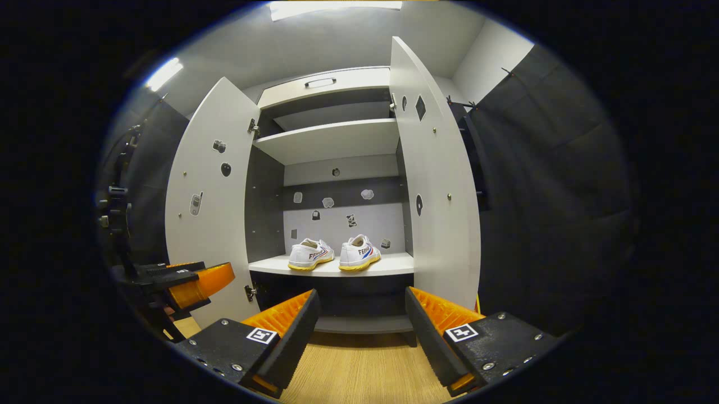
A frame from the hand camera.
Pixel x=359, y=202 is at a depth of 0.712m.
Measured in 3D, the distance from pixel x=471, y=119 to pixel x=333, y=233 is 1.246m.
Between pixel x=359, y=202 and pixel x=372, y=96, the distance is 0.468m.
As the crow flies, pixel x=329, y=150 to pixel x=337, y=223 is 0.330m.
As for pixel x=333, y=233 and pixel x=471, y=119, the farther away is pixel x=471, y=119.
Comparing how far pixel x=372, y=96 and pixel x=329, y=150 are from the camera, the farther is pixel x=329, y=150.
